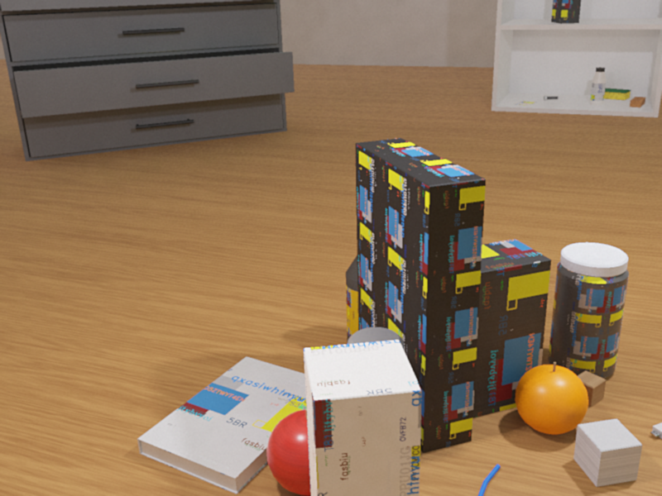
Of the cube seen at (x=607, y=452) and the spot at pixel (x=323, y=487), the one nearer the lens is the spot at pixel (x=323, y=487).
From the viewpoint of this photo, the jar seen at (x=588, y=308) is 0.773 meters away.
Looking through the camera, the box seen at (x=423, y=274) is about 0.633 meters away.
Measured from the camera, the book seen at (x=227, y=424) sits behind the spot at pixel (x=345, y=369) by 0.236 meters.
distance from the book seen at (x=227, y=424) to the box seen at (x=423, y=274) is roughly 0.268 meters
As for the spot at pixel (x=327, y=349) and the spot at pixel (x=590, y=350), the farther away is the spot at pixel (x=590, y=350).
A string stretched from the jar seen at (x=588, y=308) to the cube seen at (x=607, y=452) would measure 0.188 meters.
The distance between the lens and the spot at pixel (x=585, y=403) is 0.698 meters.
